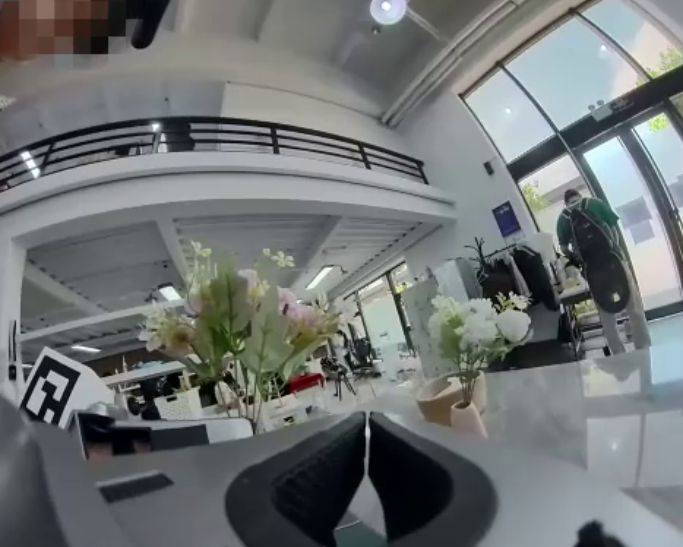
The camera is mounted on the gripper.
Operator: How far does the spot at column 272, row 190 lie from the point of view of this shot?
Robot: About 2.11 meters
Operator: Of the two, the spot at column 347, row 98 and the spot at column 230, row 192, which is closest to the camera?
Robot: The spot at column 230, row 192
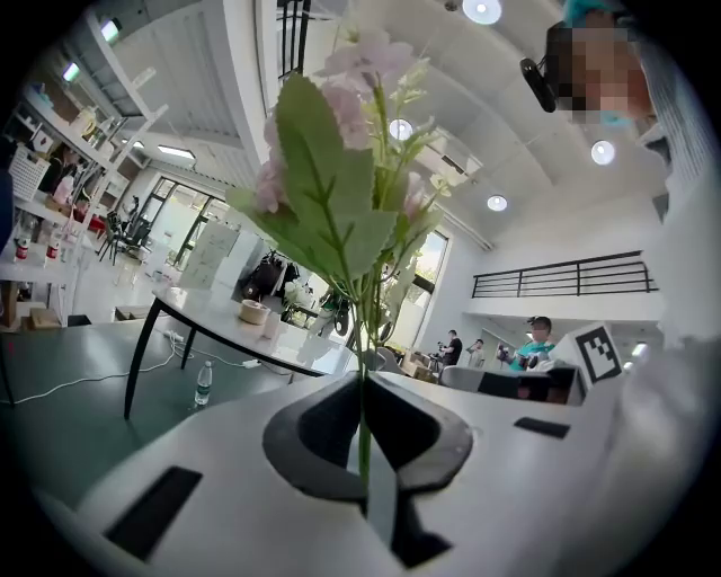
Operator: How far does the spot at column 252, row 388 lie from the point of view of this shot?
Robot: About 0.33 meters
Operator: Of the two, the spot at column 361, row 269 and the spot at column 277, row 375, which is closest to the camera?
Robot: The spot at column 361, row 269
